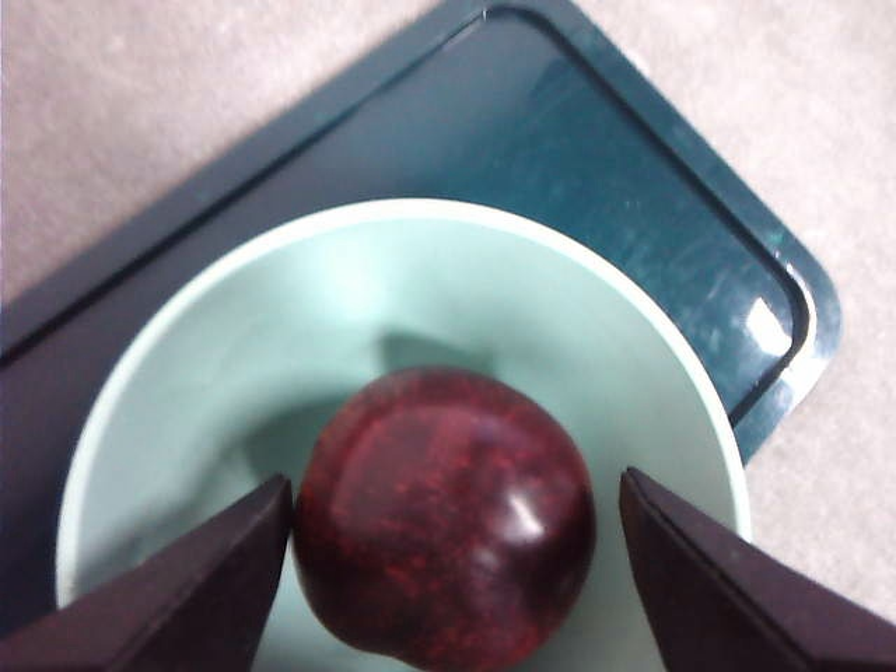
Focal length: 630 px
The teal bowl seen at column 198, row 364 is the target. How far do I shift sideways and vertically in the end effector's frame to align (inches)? 2.0 inches to the left, 0.9 inches up
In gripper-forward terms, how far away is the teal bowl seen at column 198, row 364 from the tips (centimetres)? about 1.0 centimetres
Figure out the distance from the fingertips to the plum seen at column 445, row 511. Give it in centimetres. about 2.1 centimetres
